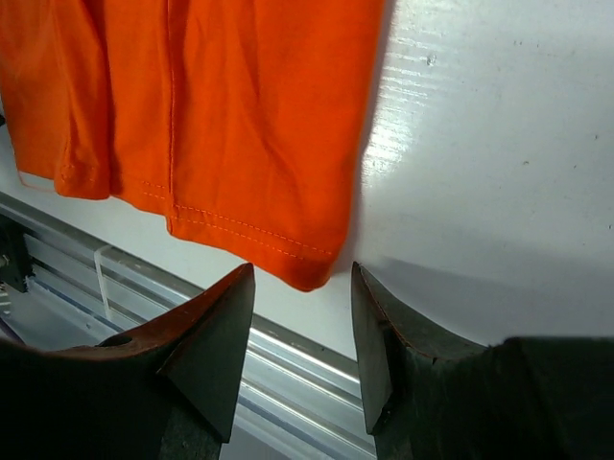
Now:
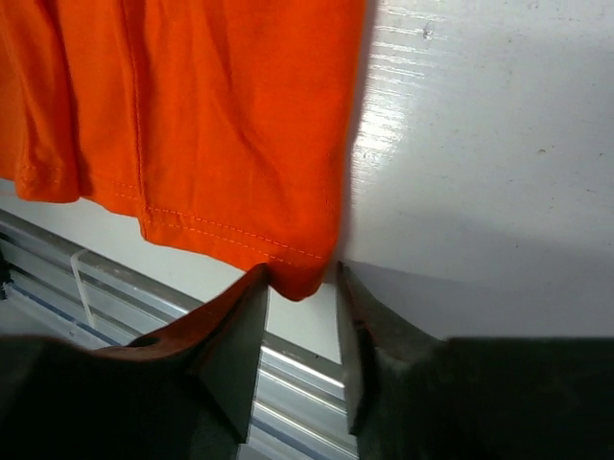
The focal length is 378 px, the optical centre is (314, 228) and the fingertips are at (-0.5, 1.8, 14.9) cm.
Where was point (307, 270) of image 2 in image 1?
[318, 266]
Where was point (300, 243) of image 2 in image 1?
[313, 241]
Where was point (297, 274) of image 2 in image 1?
[308, 269]
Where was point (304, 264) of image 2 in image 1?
[315, 260]
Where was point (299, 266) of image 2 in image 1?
[311, 262]
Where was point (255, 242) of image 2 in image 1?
[271, 240]
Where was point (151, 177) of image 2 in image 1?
[179, 178]
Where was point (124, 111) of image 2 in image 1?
[159, 118]
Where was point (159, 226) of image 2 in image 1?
[184, 222]
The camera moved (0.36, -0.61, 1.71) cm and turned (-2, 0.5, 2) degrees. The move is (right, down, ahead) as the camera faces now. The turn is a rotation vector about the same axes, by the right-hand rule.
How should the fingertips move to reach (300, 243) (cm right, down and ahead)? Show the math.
Same point in image 1: (313, 241)
Lens distortion: small
With the camera's turn undone = (313, 241) rotated by (2, -0.5, -2) degrees = (310, 228)
Shift in y = 228 − 243 = -15 px
Pixels from centre = 228 − 228 = 0 px
Depth = (focal length × move down − pixels from centre × move ahead) / shift = (378 × (-0.61) − 0 × 1.71) / (-15) = (-230.58 − 0) / (-15) = -230.58 / (-15) = 15.4 cm
Right of the camera = (x − centre x) × depth / focal length = (300 − 314) × 15.4 / 378 = -0.6 cm
Down from the camera = (y − centre y) × depth / focal length = (243 − 228) × 15.4 / 378 = 0.6 cm
Offset = (right, down, depth) − fingertips = (-0.6, 0.6, 15.4) − (-0.5, 1.8, 14.9) = (-0.1, -1.2, 0.5) cm
Would closing now pinch that exact spot? maybe
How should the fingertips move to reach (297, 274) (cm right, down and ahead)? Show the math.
Same point in image 1: (308, 269)
Lens distortion: small
With the camera's turn undone = (308, 269) rotated by (2, -0.5, -2) degrees = (306, 256)
Shift in y = 256 − 274 = -18 px
Pixels from centre = 256 − 228 = 28 px
Depth = (focal length × move down − pixels from centre × move ahead) / shift = (378 × (-0.61) − 28 × 1.71) / (-18) = (-230.58 − 47.88) / (-18) = -278.46 / (-18) = 15.5 cm
Right of the camera = (x − centre x) × depth / focal length = (297 − 314) × 15.5 / 378 = -0.7 cm
Down from the camera = (y − centre y) × depth / focal length = (274 − 228) × 15.5 / 378 = 1.9 cm
Offset = (right, down, depth) − fingertips = (-0.7, 1.9, 15.5) − (-0.5, 1.8, 14.9) = (-0.2, 0.1, 0.6) cm
Would closing now pinch that exact spot? yes
